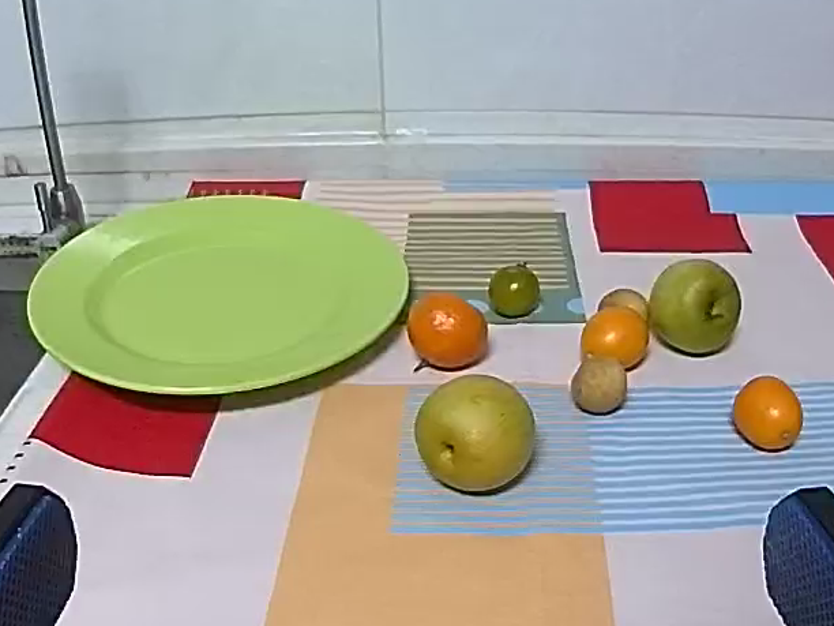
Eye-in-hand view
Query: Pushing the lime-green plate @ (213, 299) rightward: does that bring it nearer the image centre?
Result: yes
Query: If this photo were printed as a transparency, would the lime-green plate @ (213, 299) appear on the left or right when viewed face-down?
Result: right
